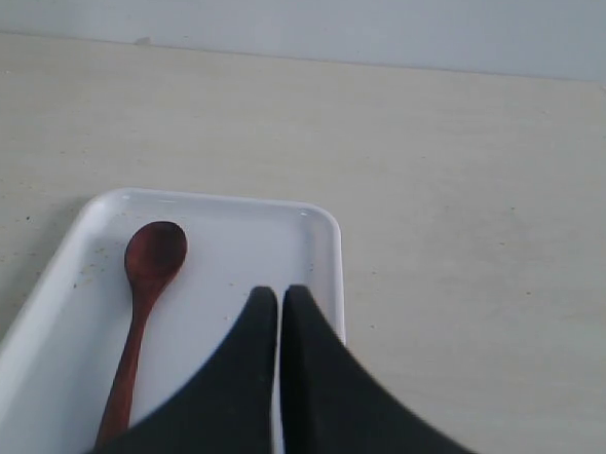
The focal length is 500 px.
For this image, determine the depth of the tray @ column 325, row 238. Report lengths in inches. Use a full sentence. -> The distance from the camera to the tray @ column 325, row 238 is 16.0 in.
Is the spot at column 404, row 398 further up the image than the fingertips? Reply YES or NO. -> NO.
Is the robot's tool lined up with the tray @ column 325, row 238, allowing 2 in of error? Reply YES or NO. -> NO
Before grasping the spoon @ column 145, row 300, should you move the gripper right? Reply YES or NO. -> NO
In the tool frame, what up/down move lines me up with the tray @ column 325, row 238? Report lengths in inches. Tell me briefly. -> Go 4.3 in down.
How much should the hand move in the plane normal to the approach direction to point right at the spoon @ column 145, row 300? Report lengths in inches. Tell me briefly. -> Go 3.5 in to the left and 4.4 in down.
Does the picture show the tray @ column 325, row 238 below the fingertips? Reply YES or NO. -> NO.
